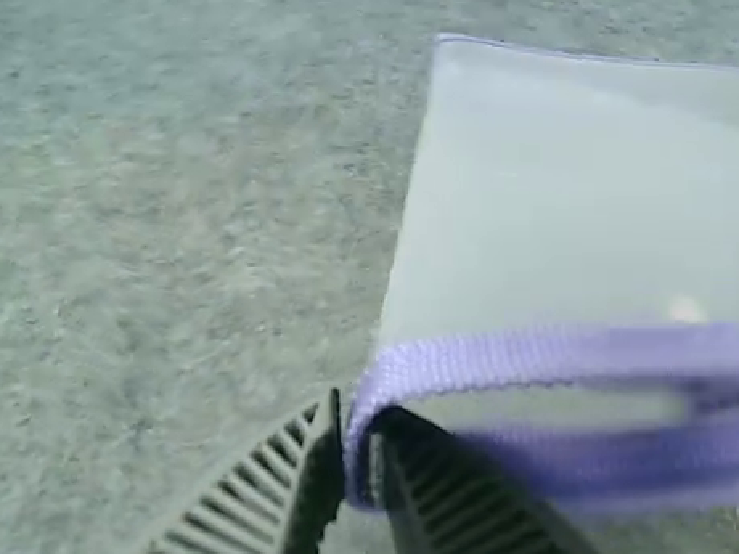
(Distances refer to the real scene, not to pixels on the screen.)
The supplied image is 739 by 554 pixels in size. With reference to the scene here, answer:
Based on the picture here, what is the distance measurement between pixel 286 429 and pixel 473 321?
0.341ft

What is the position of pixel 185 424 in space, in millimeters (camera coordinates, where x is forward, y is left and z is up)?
(223, 56, -45)

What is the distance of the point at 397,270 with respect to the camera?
0.794ft

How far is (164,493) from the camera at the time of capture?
8.31 inches

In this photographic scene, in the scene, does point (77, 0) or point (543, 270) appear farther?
point (77, 0)

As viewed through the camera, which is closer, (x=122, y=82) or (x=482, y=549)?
(x=482, y=549)

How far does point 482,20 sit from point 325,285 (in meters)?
0.153

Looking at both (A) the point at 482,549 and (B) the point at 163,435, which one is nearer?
(A) the point at 482,549

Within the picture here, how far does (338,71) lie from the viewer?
1.025ft

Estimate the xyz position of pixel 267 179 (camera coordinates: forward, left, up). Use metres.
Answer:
(0.280, 0.039, 0.037)

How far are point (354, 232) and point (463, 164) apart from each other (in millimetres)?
46

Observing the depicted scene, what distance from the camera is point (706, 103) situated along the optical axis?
263 millimetres

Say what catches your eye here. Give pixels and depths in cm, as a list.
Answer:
- pouch (643, 214): 22.7 cm

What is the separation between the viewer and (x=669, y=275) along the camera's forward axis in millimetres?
215

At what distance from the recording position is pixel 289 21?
13.18 inches

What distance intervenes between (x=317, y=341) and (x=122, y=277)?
0.076 metres

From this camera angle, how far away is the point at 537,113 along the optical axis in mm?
262

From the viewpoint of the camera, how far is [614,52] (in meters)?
0.304
